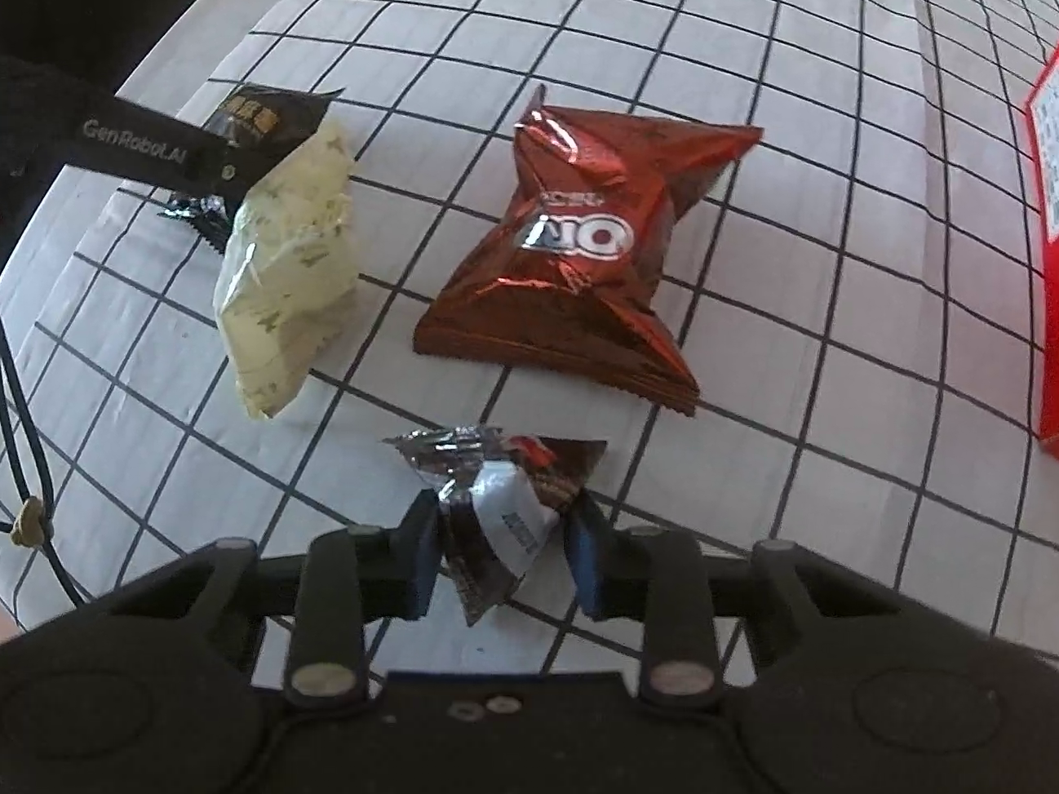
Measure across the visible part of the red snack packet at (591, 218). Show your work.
Actual size ≈ 7.7 cm
Opposite edges: (557, 369), (615, 113)
Size in pixels = √((615 − 557)² + (369 − 113)²) = 262 px
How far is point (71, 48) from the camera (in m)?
0.470
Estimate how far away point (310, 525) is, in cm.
17.7
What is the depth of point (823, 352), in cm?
18.3
